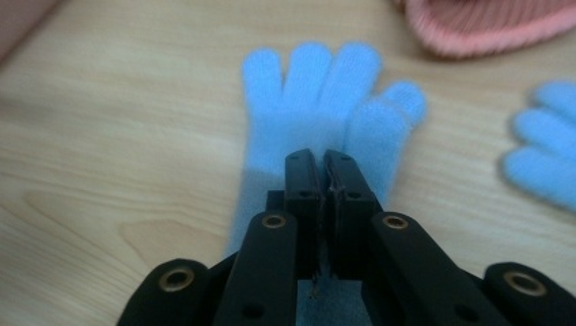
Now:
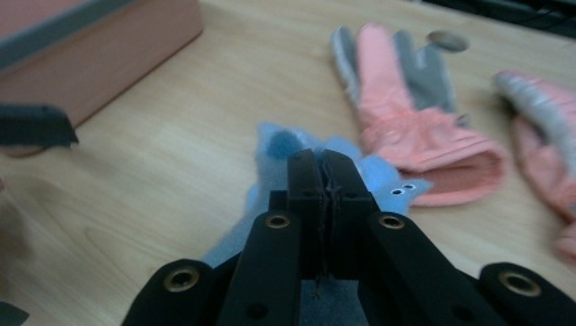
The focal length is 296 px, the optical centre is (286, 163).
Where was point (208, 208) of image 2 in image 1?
[187, 129]
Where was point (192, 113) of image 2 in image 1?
[143, 20]
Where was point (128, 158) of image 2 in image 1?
[68, 93]
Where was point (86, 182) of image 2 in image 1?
[17, 136]
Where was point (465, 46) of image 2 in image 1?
out of view
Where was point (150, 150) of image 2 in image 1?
[95, 77]
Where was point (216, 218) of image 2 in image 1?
[201, 139]
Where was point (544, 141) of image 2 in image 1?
out of view
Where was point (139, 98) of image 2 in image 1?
[70, 20]
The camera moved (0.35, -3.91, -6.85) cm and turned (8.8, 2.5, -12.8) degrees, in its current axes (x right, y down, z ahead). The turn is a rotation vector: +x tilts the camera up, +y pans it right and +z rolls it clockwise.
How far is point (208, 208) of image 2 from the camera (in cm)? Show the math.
In image 1: (187, 129)
Lens distortion: small
Corrected for the turn = (187, 129) rotated by (-8.8, -2.5, 12.8) degrees = (179, 151)
Parallax in y = 151 - 208 = -57 px
Pixels from centre = 151 - 163 = -12 px
Depth = (focal length * move down - pixels from centre * move ahead) / parallax = (296 * (-3.91) - (-12) * (-6.85)) / (-57) = (-1157.36 - 82.2) / (-57) = -1239.56 / (-57) = 21.7 cm
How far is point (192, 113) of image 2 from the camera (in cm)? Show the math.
In image 1: (143, 20)
Lens distortion: small
Corrected for the turn = (143, 20) rotated by (-8.8, -2.5, 12.8) degrees = (166, 43)
Parallax in y = 43 - 113 = -70 px
Pixels from centre = 43 - 163 = -120 px
Depth = (focal length * move down - pixels from centre * move ahead) / parallax = (296 * (-3.91) - (-120) * (-6.85)) / (-70) = (-1157.36 - 822) / (-70) = -1979.36 / (-70) = 28.3 cm
